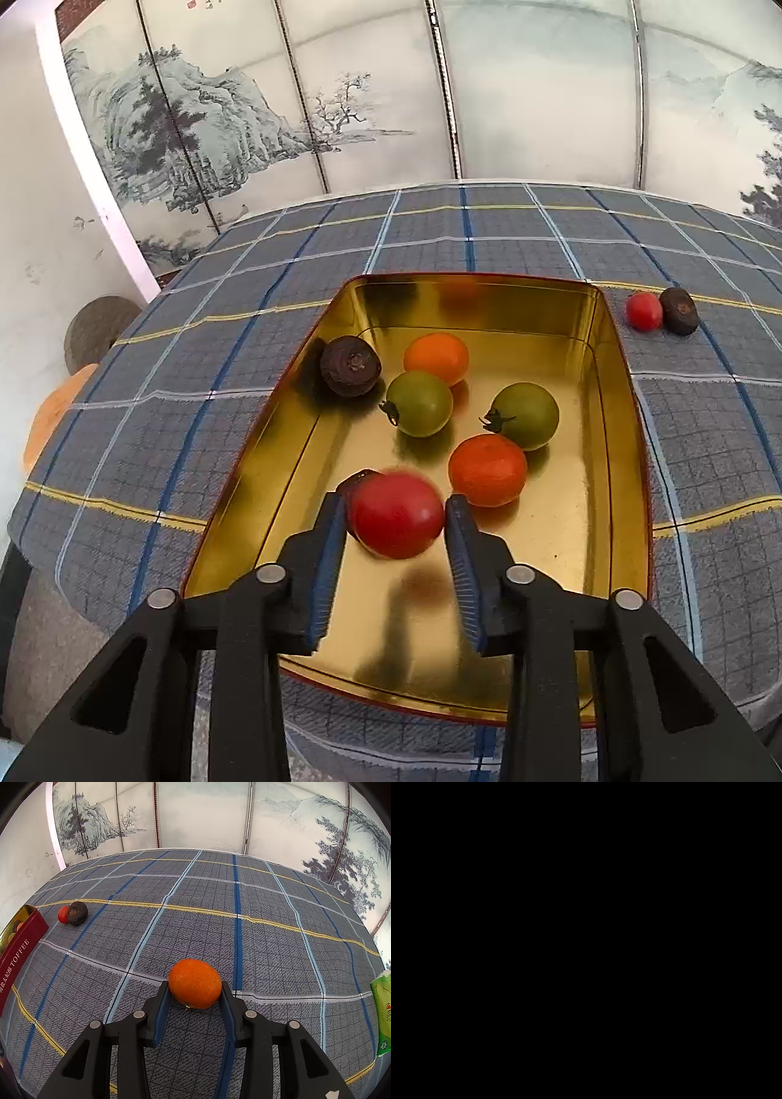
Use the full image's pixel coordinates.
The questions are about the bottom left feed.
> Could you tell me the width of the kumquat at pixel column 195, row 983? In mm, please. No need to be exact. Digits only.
37
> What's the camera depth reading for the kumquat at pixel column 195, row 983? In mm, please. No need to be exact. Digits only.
95
